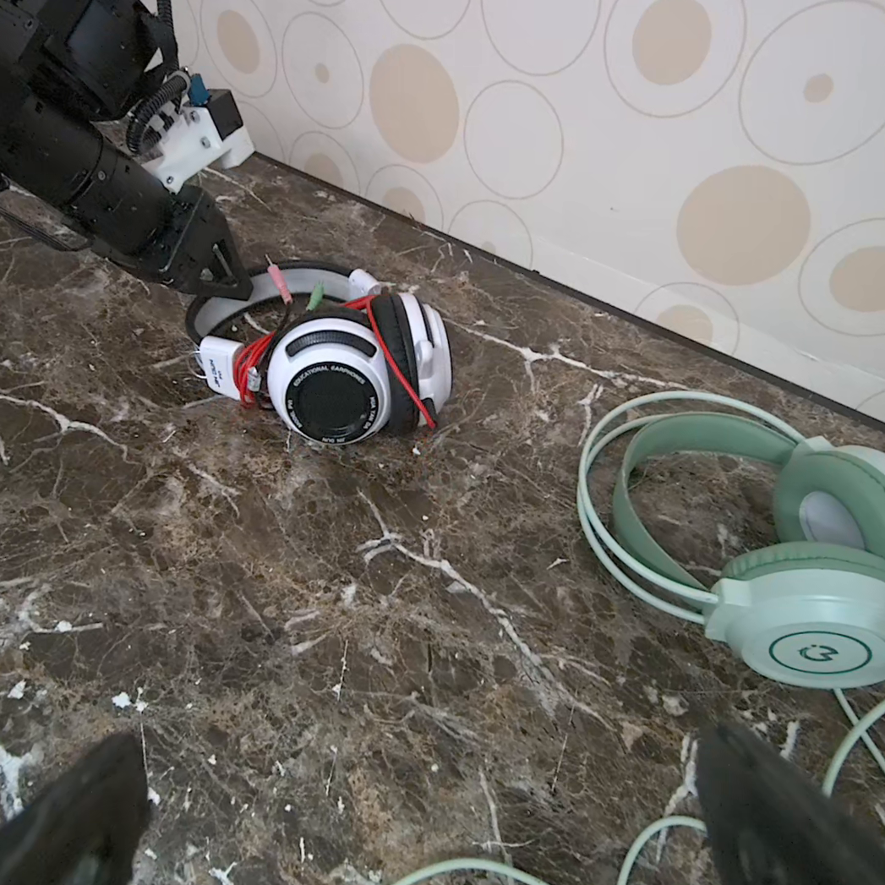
[request] Suppose someone pokes the earcup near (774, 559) so it slides left in the picture; does it go away from the centre or toward the centre of the frame?
1: away from the centre
2: toward the centre
[reply] 2
[request] If a tool must reach the earcup from the side facing the white headphones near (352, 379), is that right or left, from the camera's view?
1: left
2: right
[reply] 1
[request] To pan the camera from the mint-green headset toward the white headphones, which way should it turn, left or right?
1: left
2: right
[reply] 1
[request] Would tapping the mint-green headset from the right move it closer to the middle of the image?
1: yes
2: no
[reply] 1
[request] Suppose the image is a map with north at the bottom. Is the earcup north of the white headphones?
1: no
2: yes
[reply] 2
[request] Turn the image upside down: which of the white headphones or the mint-green headset would now appear higher?
1: the white headphones
2: the mint-green headset
[reply] 2
